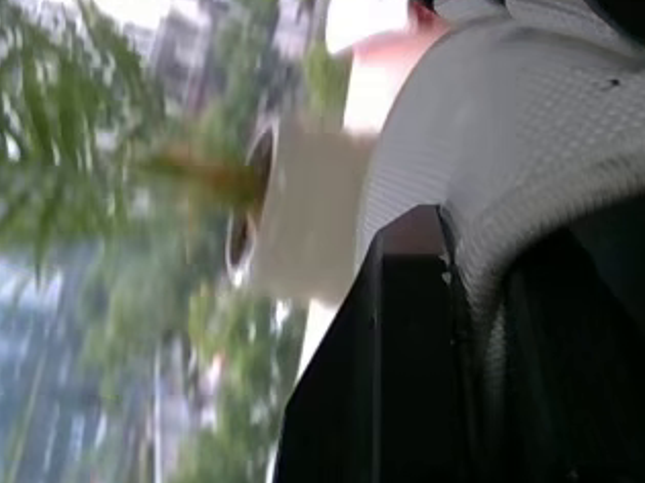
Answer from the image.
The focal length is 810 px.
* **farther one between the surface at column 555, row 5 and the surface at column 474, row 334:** surface at column 555, row 5
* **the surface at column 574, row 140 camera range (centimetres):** 7.5
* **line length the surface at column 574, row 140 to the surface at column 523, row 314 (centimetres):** 1.9
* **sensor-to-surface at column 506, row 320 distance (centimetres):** 7.0
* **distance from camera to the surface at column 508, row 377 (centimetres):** 6.7
